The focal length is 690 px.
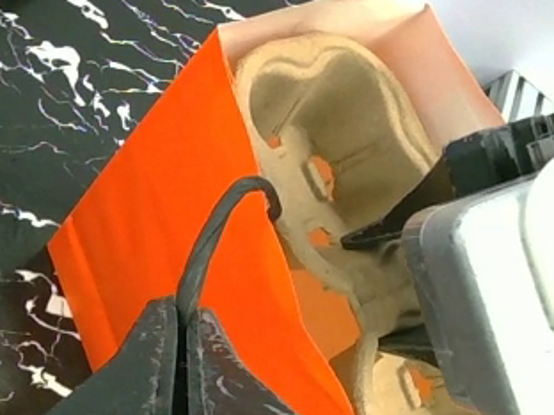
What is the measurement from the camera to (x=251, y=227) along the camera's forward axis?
0.232 meters

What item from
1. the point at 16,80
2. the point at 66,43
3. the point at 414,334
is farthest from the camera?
the point at 66,43

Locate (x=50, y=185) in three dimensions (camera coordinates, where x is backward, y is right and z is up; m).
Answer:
(-0.470, -0.158, 0.016)

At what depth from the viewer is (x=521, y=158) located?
0.188 m

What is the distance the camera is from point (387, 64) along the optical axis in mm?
314

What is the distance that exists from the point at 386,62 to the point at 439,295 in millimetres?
200

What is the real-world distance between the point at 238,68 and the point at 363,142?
0.257 ft

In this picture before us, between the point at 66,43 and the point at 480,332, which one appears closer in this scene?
the point at 480,332

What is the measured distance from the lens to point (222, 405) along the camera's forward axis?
92 mm

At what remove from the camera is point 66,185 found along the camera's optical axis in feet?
1.564

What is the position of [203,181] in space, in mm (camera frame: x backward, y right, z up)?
(-262, -28, 10)

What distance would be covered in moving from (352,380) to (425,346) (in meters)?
0.029

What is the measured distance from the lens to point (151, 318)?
130 millimetres

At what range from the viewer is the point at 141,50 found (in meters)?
0.548

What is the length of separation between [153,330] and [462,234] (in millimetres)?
55

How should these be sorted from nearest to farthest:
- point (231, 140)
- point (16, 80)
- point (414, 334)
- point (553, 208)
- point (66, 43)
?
1. point (553, 208)
2. point (231, 140)
3. point (414, 334)
4. point (16, 80)
5. point (66, 43)

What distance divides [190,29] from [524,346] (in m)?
0.507

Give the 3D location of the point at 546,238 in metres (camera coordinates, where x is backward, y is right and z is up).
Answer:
(-0.118, 0.043, -0.005)

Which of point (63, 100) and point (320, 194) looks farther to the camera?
point (63, 100)

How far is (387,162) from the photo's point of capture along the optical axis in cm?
31.2

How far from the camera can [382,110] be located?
308 millimetres

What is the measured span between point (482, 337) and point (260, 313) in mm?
120

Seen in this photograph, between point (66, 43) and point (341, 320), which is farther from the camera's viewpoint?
point (66, 43)
